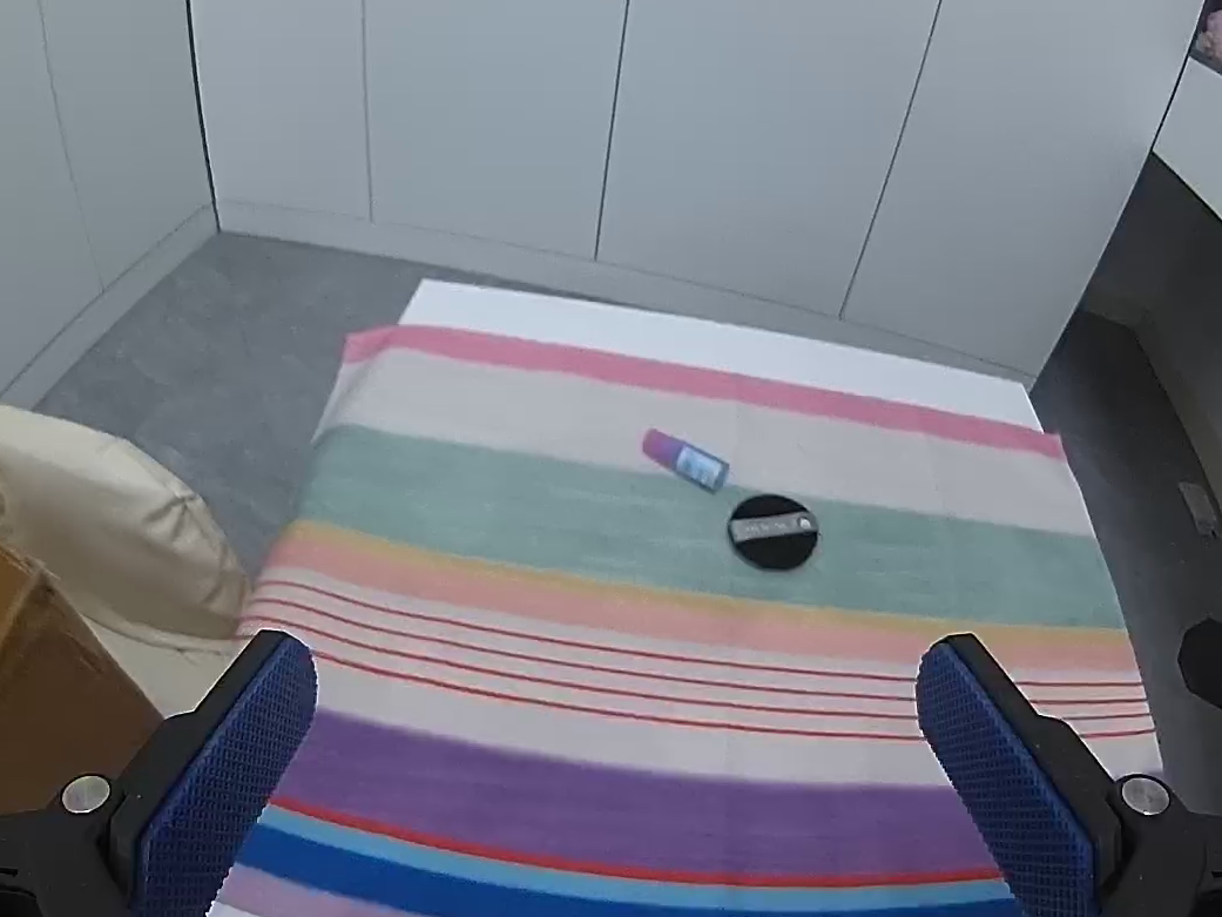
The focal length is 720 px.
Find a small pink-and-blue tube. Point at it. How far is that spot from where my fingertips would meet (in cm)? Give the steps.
Where the fingertips would meet: pixel (611, 621), depth ≈ 13.1 cm
Small pink-and-blue tube: pixel (684, 457), depth ≈ 45.0 cm
Ahead = object depth - fingertip depth = 45.0 - 13.1 = 31.9 cm
Right of the fingertips ≈ 4.6 cm
Down from the fingertips ≈ -2.0 cm
Distance = sqrt(ahead^2 + right^2 + down^2) = sqrt(31.9^2 + 4.6^2 + (-2.0)^2) = 32.3 cm
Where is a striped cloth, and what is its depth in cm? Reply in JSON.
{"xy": [620, 768], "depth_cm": 31.8}
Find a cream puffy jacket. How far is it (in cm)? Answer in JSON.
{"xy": [66, 507], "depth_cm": 32.1}
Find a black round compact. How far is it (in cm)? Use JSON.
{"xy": [771, 530], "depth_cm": 41.8}
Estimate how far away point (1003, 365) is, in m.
1.264
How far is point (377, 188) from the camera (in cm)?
130.8
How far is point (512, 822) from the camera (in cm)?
29.3
